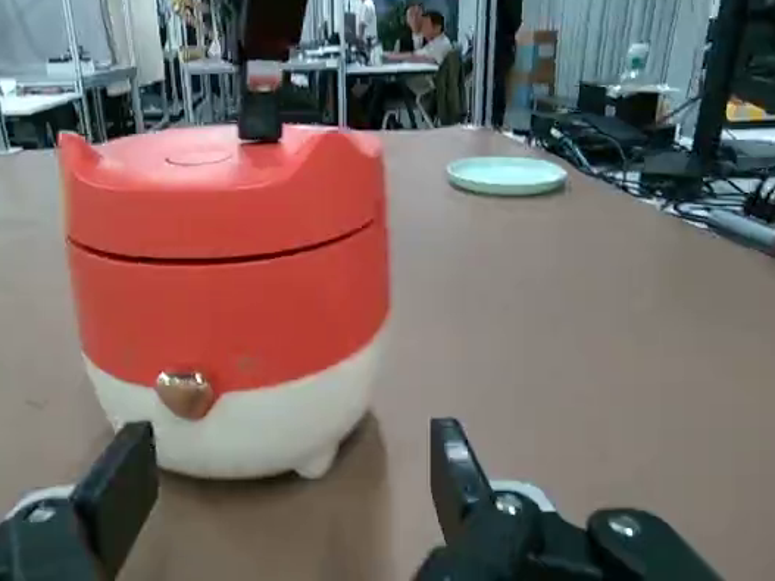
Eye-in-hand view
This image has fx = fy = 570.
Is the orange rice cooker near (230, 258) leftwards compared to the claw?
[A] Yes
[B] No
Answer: [A]
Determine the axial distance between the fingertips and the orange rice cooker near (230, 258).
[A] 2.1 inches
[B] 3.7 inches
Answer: [B]
